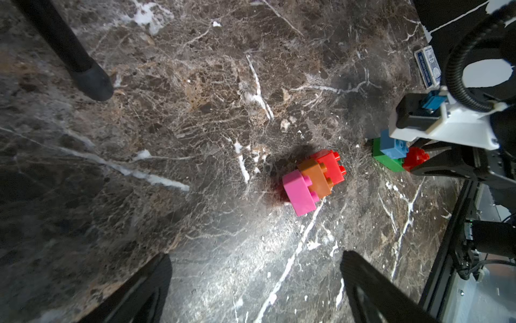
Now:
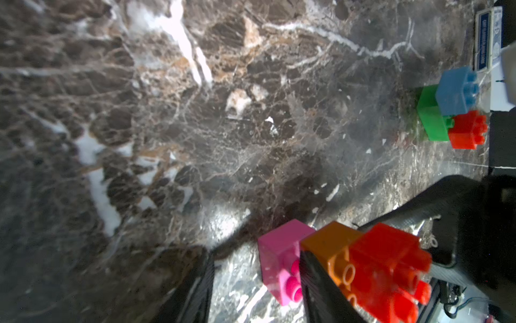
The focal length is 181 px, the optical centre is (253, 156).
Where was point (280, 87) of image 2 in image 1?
[301, 116]
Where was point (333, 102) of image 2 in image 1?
[329, 119]
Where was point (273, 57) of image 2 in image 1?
[296, 102]
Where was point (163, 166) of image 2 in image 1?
[261, 154]
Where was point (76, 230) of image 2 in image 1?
[236, 179]
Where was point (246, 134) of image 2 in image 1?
[290, 139]
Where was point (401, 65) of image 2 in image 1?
[366, 94]
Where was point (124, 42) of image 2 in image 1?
[244, 107]
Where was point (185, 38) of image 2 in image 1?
[262, 101]
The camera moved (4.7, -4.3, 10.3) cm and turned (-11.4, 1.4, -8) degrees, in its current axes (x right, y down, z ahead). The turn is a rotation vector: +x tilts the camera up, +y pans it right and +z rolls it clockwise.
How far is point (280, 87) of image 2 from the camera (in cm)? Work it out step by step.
Match in image 1: (301, 116)
Lens distortion: small
Without the rotation = (301, 116) rotated by (11.4, -1.4, 8) degrees = (307, 84)
Parallax in x = 307 − 280 = 27 px
Pixels from centre = 307 − 253 = 54 px
Depth = (focal length × move right − pixels from centre × move ahead) ÷ parallax = (181 × 4.7 − 54 × 10.3) ÷ 27 = (850.7 − 556.2) ÷ 27 = 294.5 ÷ 27 = 10.9 cm
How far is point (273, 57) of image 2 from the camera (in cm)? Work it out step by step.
Match in image 1: (296, 102)
Lens distortion: small, but non-square pixels can throw off triangulation
Depth by eye ≈ 10.9 cm
